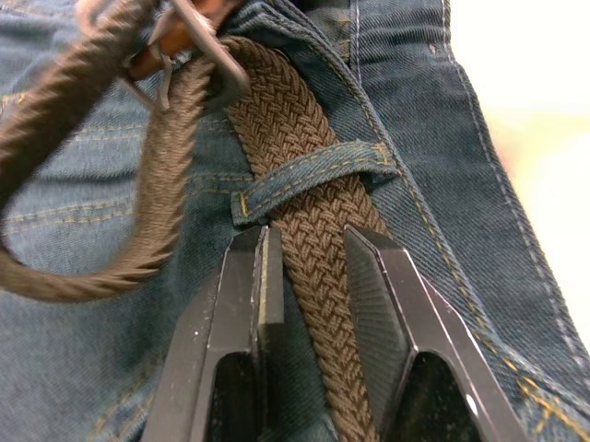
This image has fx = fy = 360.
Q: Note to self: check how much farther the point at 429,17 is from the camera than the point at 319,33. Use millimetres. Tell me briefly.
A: Around 28 mm, I think.
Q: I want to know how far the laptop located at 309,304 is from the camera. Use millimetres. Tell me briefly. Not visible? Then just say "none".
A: none
